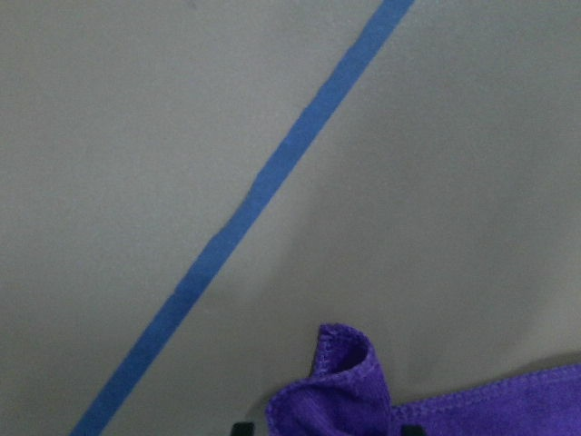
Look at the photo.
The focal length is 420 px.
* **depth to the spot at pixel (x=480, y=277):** 17.8 centimeters.
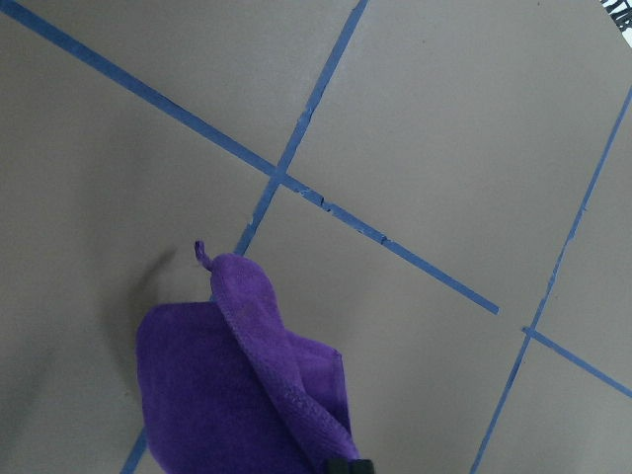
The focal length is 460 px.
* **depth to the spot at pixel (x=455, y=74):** 46.6 centimeters.
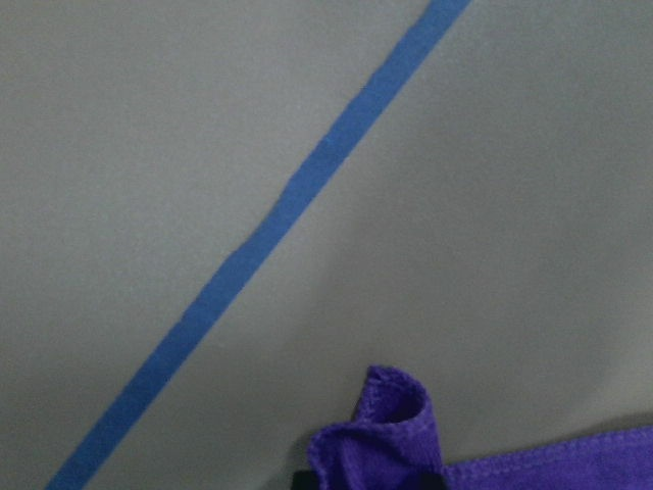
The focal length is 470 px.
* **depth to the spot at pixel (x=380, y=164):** 15.4 centimeters.
